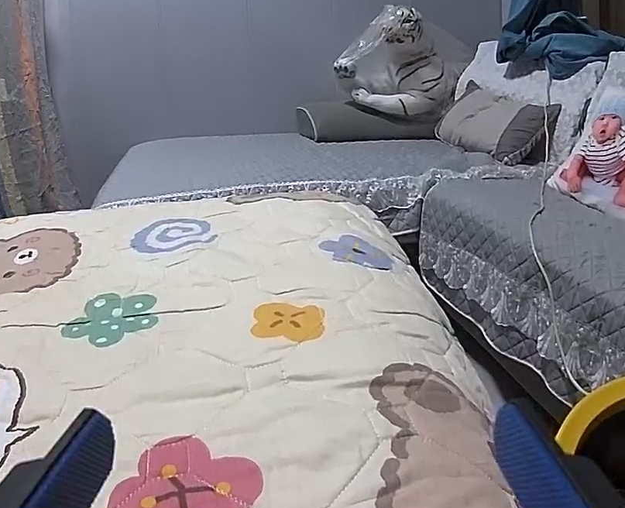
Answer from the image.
Weighing point column 218, row 43 against point column 230, row 230 for camera distance, the nearer is point column 230, row 230.
In camera coordinates, point column 194, row 139 has a depth of 1.97 meters.
Point column 572, row 132 lies at roughly 1.41 meters from the camera.
Depth comparison of point column 525, row 296 and point column 95, row 92: the farther is point column 95, row 92.
Taking depth into account, point column 230, row 230 and point column 572, row 132 are 1.35 meters apart.
The distance from the camera to point column 355, row 66 comes out to 1.89 meters.
